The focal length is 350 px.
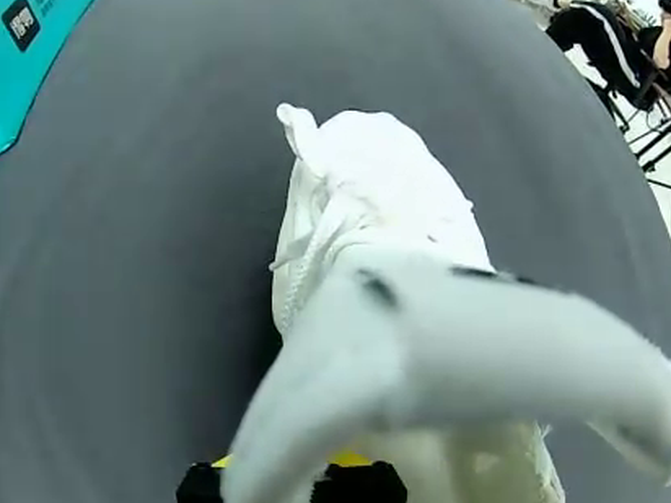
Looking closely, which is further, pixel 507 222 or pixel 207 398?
pixel 507 222

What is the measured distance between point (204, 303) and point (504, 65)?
376 millimetres

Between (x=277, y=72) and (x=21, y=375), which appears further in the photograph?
(x=277, y=72)

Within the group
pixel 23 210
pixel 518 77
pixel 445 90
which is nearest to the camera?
pixel 23 210

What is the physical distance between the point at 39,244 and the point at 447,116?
314mm

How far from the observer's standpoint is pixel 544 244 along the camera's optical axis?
0.218m

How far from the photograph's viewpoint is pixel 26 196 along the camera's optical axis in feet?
0.596

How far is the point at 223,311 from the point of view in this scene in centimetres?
17.1

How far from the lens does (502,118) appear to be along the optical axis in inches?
10.43

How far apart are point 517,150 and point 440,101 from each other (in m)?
0.074

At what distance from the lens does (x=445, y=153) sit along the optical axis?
23.4 centimetres

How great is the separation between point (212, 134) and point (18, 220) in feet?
0.531

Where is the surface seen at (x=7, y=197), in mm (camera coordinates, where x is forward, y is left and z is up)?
(179, 256, 57)

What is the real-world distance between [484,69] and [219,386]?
362 mm

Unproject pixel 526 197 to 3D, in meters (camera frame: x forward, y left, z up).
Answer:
(0.232, -0.146, 0.045)

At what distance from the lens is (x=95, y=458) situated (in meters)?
0.127

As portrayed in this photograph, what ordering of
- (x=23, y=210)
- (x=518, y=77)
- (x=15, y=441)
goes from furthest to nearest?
(x=518, y=77)
(x=23, y=210)
(x=15, y=441)

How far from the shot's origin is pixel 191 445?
141 millimetres

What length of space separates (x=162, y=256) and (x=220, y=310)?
0.048 meters

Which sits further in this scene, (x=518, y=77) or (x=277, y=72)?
(x=518, y=77)

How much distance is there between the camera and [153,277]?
17.2cm

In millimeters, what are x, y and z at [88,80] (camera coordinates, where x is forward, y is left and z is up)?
(233, 221, 174)

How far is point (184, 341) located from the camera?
16.2 cm
